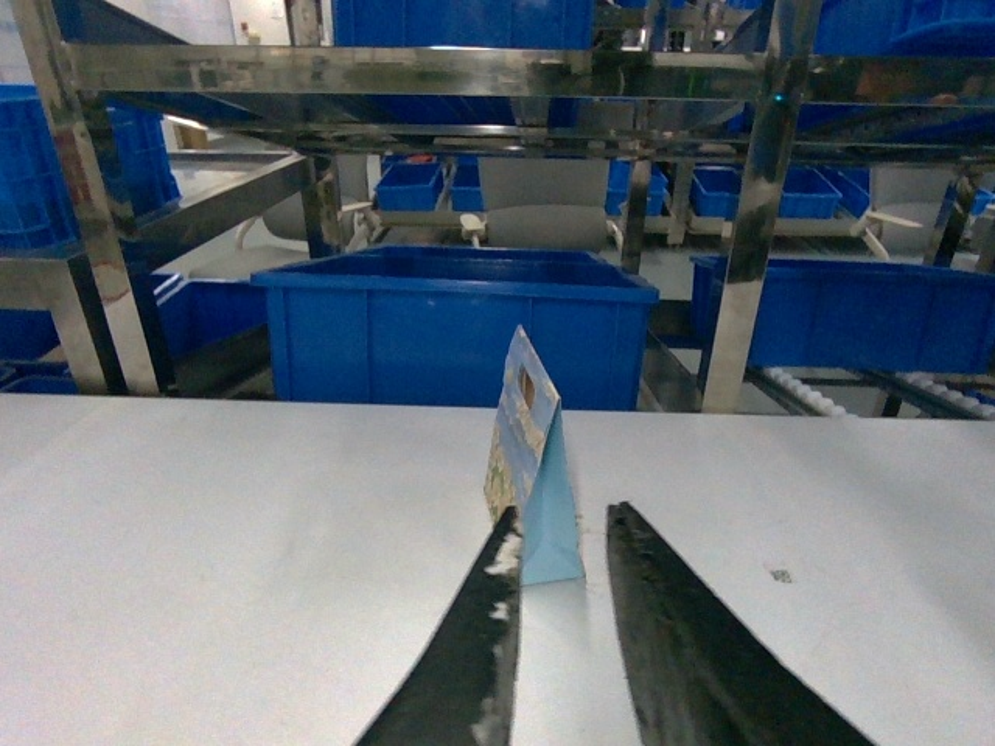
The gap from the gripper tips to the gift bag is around 33 centimetres.
